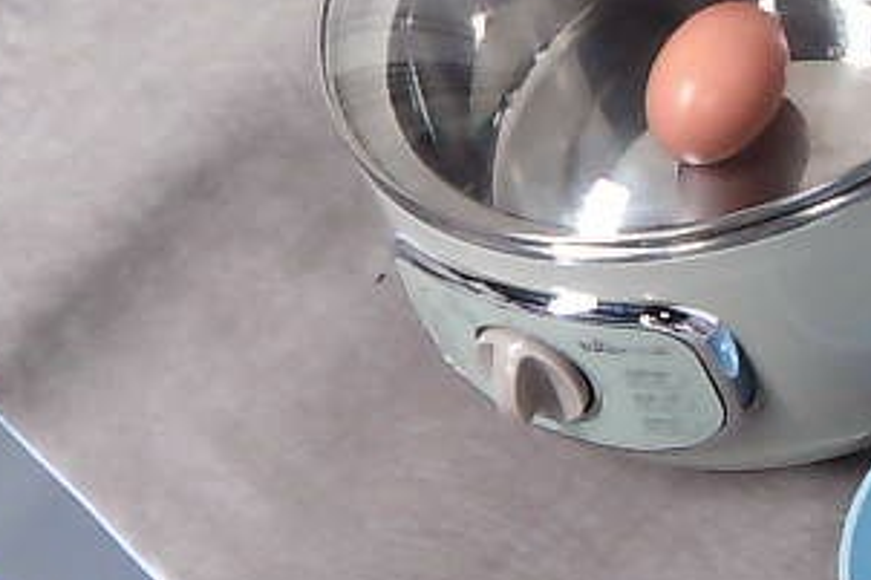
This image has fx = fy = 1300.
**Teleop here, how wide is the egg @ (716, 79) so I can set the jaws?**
I'd put it at 1.8 in.

